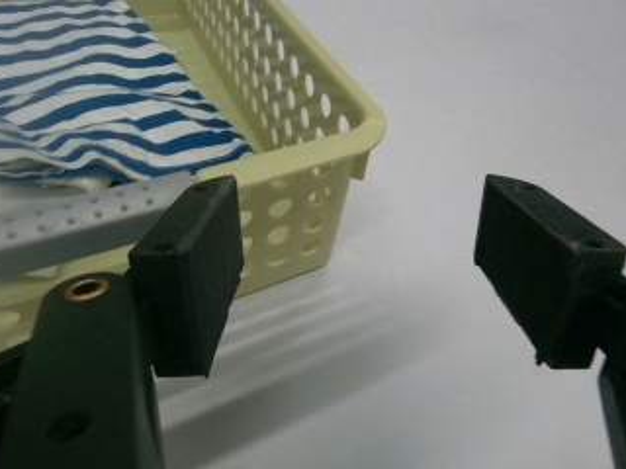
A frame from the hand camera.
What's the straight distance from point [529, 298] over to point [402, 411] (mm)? 97 mm
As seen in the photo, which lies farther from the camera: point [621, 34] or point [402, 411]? Point [621, 34]
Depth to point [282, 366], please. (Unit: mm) 172 mm
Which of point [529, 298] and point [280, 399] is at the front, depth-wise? Point [529, 298]
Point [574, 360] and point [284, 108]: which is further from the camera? Point [284, 108]
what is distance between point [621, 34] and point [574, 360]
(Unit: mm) 505 mm
